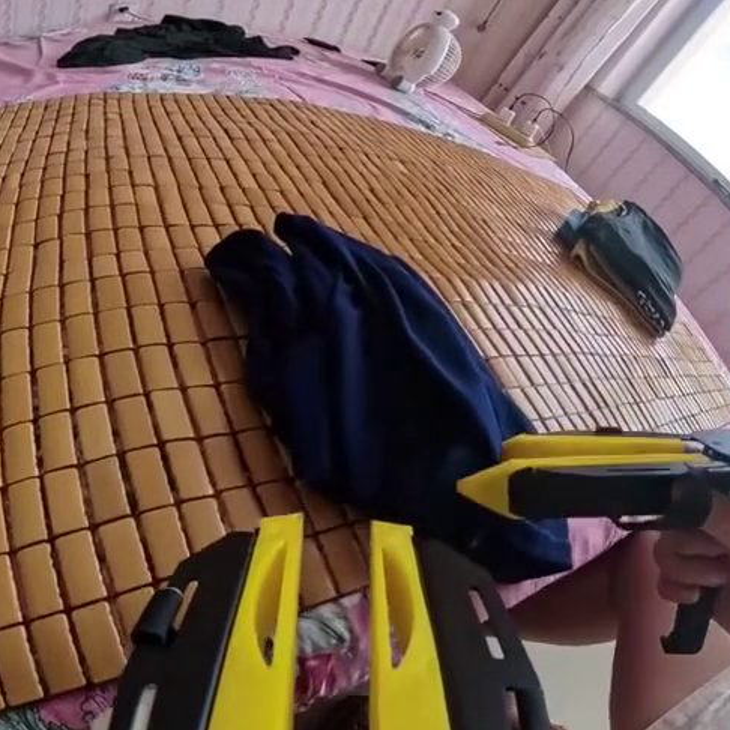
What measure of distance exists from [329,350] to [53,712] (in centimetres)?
27.7

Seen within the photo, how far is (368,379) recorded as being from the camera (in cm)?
28.6

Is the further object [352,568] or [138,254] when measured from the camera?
[138,254]

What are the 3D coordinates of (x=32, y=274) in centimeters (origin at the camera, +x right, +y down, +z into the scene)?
(-27.9, -10.3, 30.6)

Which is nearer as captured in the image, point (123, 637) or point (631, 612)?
point (123, 637)

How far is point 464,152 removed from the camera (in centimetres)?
102.1

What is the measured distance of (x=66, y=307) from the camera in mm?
291

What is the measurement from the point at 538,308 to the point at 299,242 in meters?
0.383

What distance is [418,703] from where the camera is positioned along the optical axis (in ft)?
0.184

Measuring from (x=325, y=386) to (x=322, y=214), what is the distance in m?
0.319

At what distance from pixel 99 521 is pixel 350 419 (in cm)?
16.5

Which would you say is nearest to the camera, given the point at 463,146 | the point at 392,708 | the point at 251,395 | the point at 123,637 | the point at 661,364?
the point at 392,708

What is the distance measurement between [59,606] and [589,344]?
26.98 inches

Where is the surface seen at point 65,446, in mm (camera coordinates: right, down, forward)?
(-186, 38, 222)

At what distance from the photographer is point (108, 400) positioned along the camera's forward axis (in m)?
0.257

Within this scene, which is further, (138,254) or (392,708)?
(138,254)

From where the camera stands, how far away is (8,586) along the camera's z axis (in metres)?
0.156

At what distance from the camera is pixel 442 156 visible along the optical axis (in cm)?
92.1

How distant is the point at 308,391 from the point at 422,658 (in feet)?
0.729

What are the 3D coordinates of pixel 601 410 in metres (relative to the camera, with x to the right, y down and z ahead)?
(0.300, 0.040, 0.499)

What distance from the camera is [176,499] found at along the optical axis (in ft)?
0.747

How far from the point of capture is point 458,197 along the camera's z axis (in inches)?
30.02

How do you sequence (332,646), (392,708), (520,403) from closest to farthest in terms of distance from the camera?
1. (392,708)
2. (332,646)
3. (520,403)
